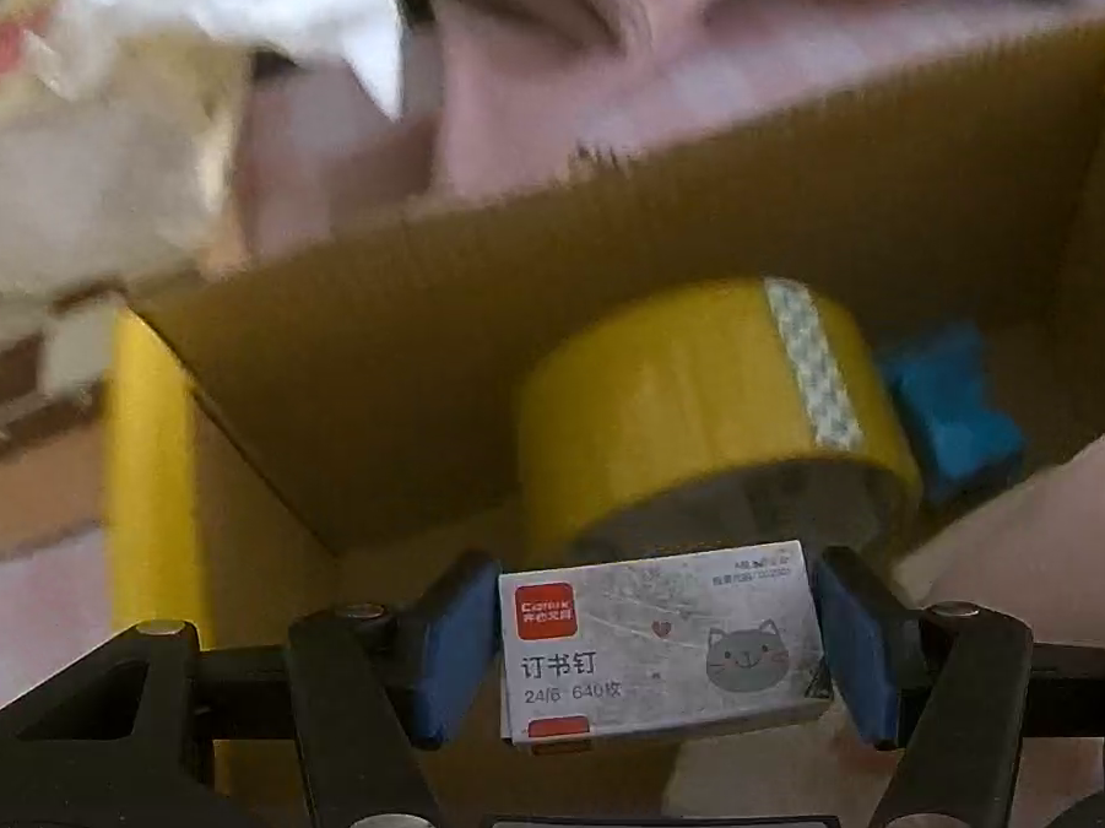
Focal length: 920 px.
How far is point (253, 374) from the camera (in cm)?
17.9
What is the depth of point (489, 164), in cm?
30.7
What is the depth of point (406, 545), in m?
0.247
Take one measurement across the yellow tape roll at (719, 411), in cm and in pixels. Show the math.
Physical size ~ 8.0 cm
Opposite edges: (519, 426), (892, 413)
Size in the image = sqrt((892 - 519)**2 + (426 - 413)**2) = 373 px
